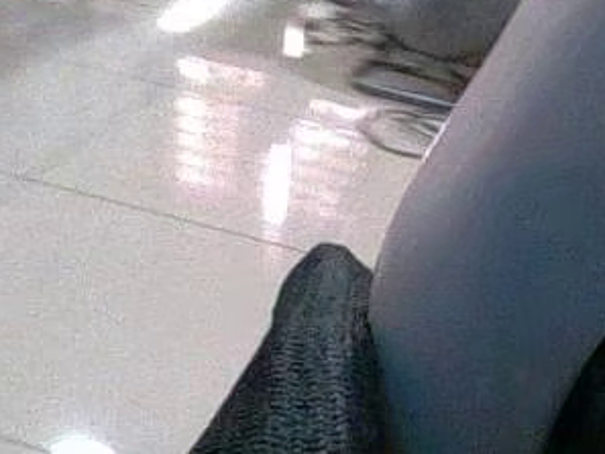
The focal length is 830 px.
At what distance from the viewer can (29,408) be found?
3.123ft

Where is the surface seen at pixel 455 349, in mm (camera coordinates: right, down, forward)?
(13, 10, 69)

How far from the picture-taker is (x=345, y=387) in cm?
6.9

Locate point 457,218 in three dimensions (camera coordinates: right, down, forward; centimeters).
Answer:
(1.3, -0.1, 6.8)

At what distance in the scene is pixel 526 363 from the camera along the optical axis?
0.07 metres

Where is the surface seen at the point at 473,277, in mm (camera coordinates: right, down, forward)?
(14, 4, 67)

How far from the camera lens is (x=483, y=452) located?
0.07m

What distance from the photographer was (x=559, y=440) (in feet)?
0.23

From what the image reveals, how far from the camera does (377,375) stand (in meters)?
0.07

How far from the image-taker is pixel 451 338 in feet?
0.23

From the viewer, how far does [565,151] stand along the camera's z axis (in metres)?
0.06

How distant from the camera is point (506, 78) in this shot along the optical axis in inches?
2.65
